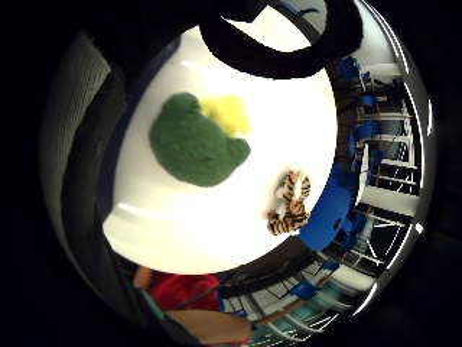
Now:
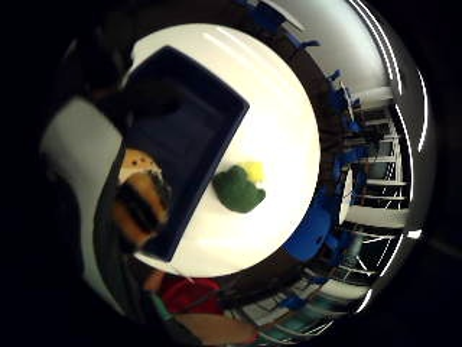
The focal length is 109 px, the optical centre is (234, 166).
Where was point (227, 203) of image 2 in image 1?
[170, 164]
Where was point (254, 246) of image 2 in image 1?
[252, 239]
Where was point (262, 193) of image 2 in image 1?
[240, 139]
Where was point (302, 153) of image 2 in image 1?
[315, 104]
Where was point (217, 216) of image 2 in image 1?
[174, 192]
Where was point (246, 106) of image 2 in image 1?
out of view
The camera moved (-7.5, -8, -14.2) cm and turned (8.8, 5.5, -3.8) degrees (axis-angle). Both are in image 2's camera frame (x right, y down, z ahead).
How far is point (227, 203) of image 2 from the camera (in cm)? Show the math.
In image 1: (170, 164)
Lens distortion: too large to triangulate
Estimated depth ≈ 25.4 cm
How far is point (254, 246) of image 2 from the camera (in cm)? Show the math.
In image 1: (252, 239)
Lens distortion: too large to triangulate
Estimated depth ≈ 39.4 cm
